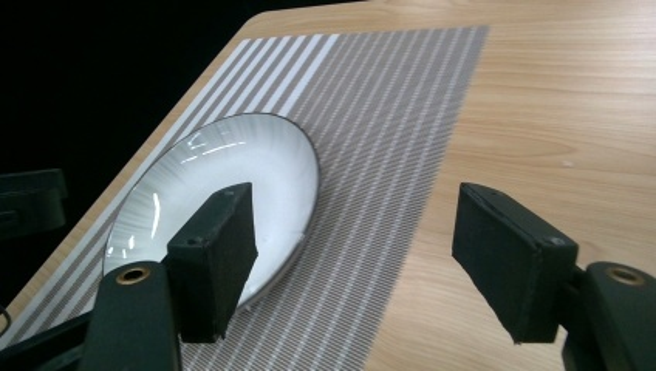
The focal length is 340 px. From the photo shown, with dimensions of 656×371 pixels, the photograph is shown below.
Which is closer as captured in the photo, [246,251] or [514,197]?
[246,251]

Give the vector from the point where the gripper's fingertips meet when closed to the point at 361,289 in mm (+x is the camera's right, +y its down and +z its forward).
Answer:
(11, 55, 85)

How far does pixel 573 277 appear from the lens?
68 millimetres

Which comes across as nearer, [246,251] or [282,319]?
[246,251]

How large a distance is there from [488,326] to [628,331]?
0.128m

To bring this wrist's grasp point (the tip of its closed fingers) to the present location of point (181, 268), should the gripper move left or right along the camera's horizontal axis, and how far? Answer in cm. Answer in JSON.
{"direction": "left", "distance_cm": 3.9}

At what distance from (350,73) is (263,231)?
0.566 ft

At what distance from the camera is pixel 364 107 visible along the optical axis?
285mm

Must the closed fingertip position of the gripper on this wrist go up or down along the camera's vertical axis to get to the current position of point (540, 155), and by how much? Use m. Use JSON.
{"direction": "up", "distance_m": 0.025}

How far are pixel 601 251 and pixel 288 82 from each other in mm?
287

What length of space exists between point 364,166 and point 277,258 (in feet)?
0.300

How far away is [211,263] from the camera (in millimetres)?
69

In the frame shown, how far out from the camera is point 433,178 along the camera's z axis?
22.2 cm

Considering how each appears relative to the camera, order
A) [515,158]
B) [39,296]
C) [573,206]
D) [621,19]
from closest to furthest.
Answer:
[573,206], [515,158], [621,19], [39,296]

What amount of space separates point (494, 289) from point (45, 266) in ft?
1.310

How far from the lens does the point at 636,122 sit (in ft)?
0.640

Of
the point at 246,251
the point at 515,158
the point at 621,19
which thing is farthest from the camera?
the point at 621,19

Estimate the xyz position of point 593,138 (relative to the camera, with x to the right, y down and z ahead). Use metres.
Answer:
(0.159, -0.028, 0.199)

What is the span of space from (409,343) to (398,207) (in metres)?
0.082

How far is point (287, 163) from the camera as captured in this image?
25.9 centimetres

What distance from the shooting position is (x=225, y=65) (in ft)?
1.370

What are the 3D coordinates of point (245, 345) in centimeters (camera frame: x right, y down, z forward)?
(-5.0, 9.8, 20.4)

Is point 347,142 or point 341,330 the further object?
point 347,142

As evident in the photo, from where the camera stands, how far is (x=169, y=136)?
0.372 m

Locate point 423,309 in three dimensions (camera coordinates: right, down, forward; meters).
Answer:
(0.051, 0.067, 0.180)

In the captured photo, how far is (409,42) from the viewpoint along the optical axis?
1.026 ft

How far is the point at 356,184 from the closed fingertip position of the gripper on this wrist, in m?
0.131
